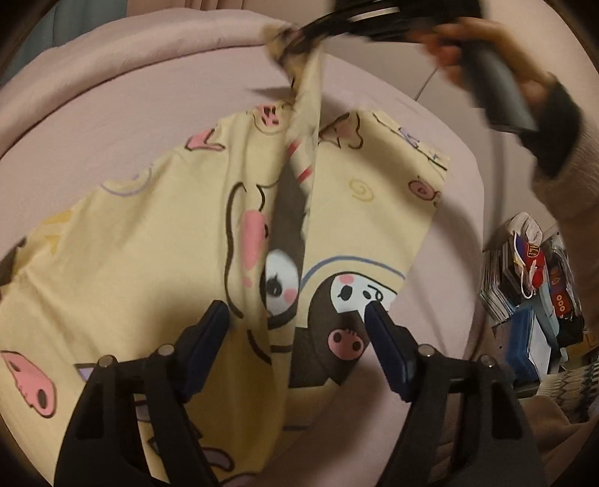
> Order the pink bed near 150,93 and the surface at 228,152 by distance to the camera: which is closest?
surface at 228,152
> Going by depth from the camera, is the surface at 170,104 the nearer one relative to the surface at 215,241? Yes or no?
No.
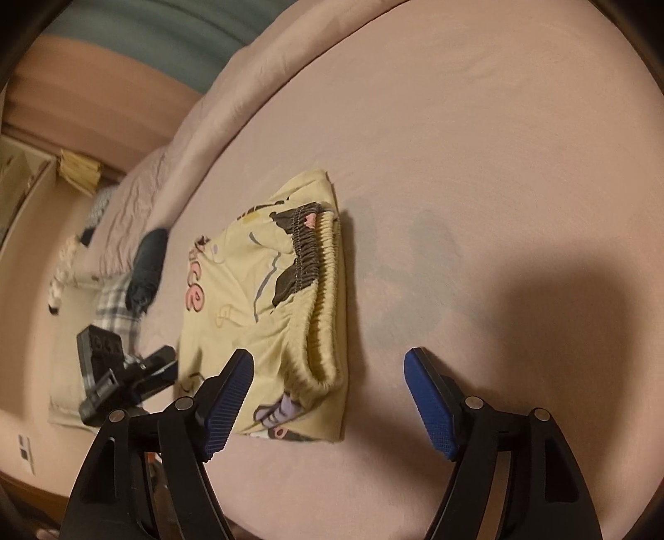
> Order the surface at 317,116 and the waistband near 316,283 by distance to the camera: which is closest?
waistband near 316,283
> Going by depth from the camera, is the surface at 477,320 the nearer one relative to the surface at 168,225? Yes or no?
Yes.
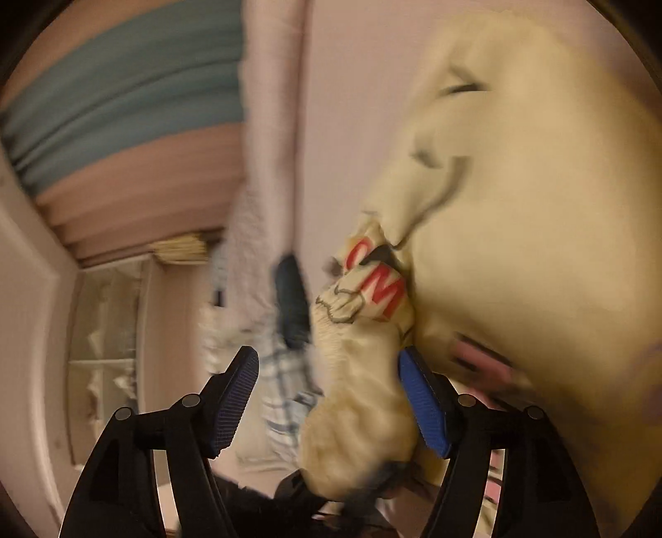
> Order the surface at 286,106 and the surface at 307,297 by distance to the camera: which is closest?
surface at 286,106
> Going by depth from the camera, is the surface at 197,168 the nearer one relative to the surface at 121,292? Yes or no?
Yes.
